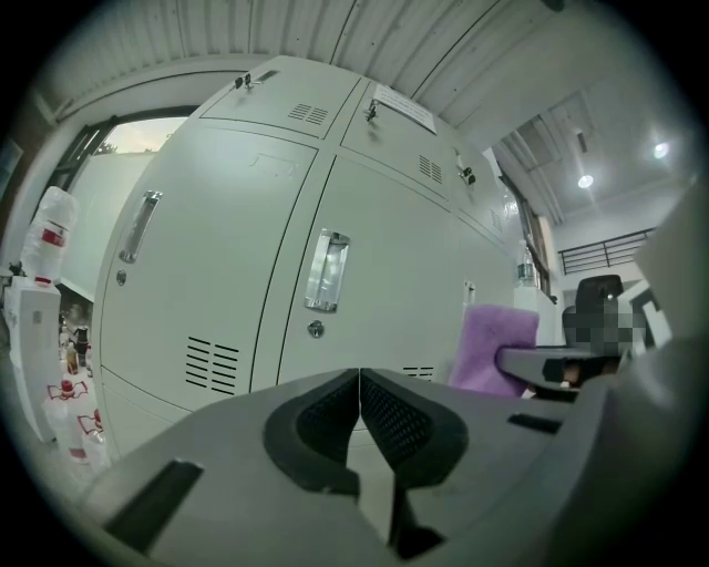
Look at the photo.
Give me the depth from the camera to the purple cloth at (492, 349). approx. 14.7 centimetres
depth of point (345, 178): approx. 24.3 centimetres
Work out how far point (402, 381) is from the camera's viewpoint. approx. 8.7 centimetres
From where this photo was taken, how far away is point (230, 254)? approx. 17.4 centimetres
